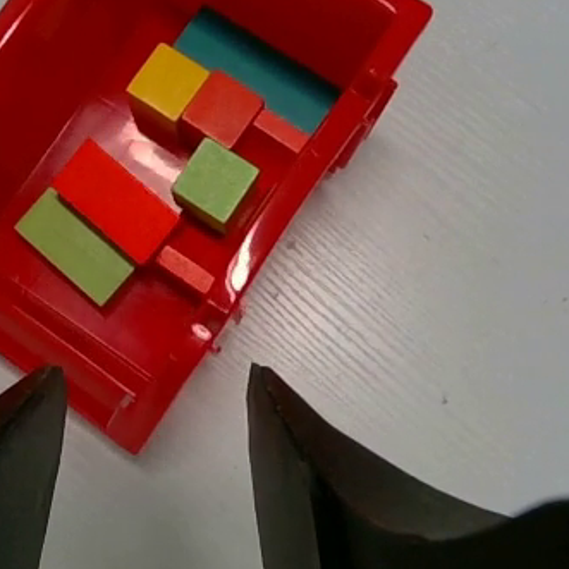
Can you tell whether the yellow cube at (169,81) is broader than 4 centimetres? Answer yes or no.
No
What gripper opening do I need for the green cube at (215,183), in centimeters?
2.6
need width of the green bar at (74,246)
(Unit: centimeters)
2.1
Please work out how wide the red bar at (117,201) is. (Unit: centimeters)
2.5
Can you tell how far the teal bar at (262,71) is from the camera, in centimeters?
27.6
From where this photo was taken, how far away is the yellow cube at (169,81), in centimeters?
26.7
